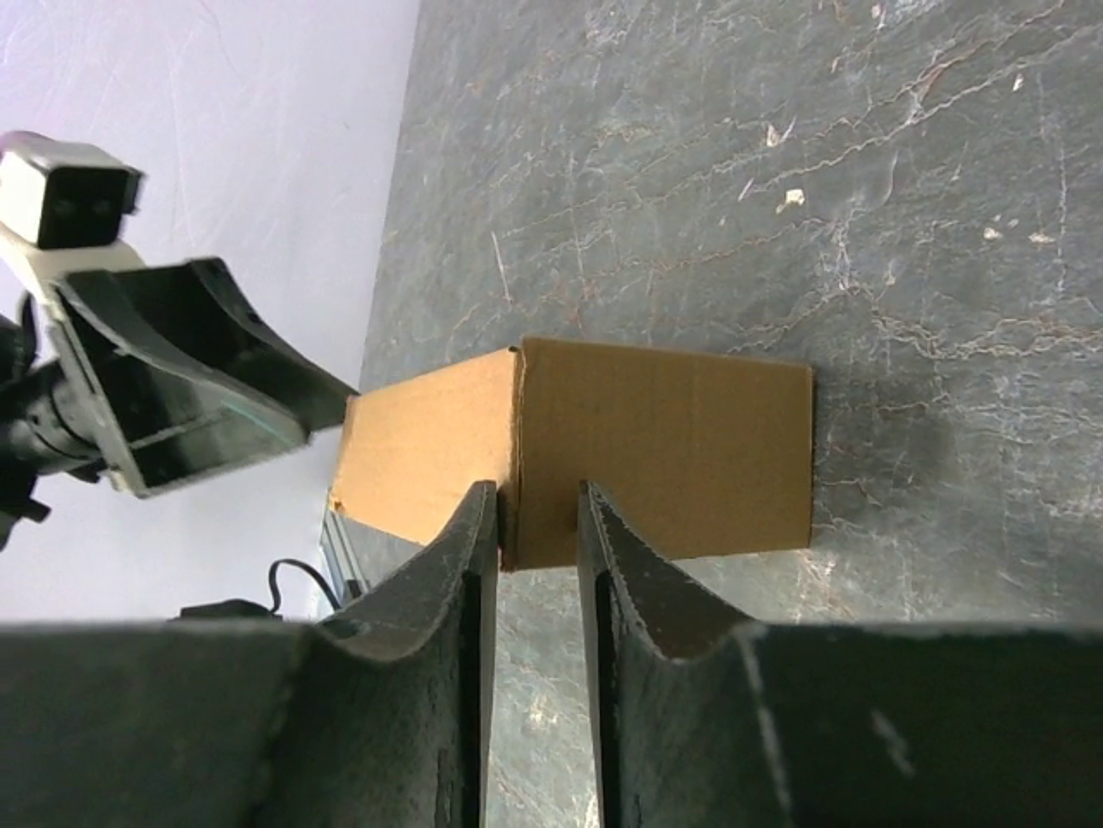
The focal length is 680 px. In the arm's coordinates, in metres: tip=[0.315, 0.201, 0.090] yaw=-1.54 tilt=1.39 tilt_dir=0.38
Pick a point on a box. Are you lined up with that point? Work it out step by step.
Box: at (695, 440)
Where the gripper would land if lowered straight down: (655, 507)
Error right in the picture ~ 0.007 m
Error up in the picture ~ 0.016 m
Picture right, in the arm's axes = (cos(yaw), sin(yaw)) = (cos(-1.54), sin(-1.54)) = (0.031, -1.000)
Picture up, in the arm's axes = (-sin(yaw), cos(yaw)) = (1.000, 0.031)
Move = error right * picture right + error up * picture up = 0.007 * (0.031, -1.000) + 0.016 * (1.000, 0.031) = (0.016, -0.007) m
New position = tip + move = (0.315, 0.201) + (0.016, -0.007) = (0.331, 0.194) m
Length of the move = sqrt(0.016**2 + (-0.007)**2) = 0.017 m
Lined up (within 0.02 m)? 0.017 < 0.02, so yes
